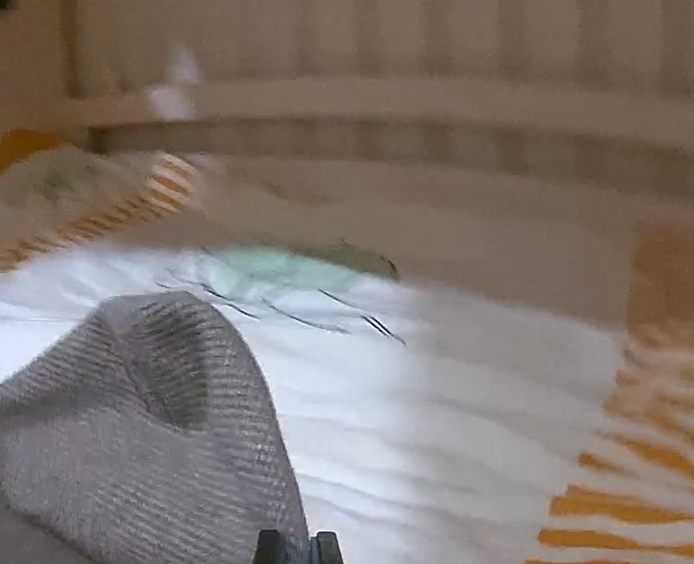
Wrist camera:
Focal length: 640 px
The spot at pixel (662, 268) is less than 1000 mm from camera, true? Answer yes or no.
Yes
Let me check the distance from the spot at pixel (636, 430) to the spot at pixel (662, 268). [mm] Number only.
354
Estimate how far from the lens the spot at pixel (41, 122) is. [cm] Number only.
126.9
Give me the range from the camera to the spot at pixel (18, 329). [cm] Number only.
55.9
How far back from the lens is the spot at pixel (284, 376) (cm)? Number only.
47.4
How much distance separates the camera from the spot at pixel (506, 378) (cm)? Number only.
45.9
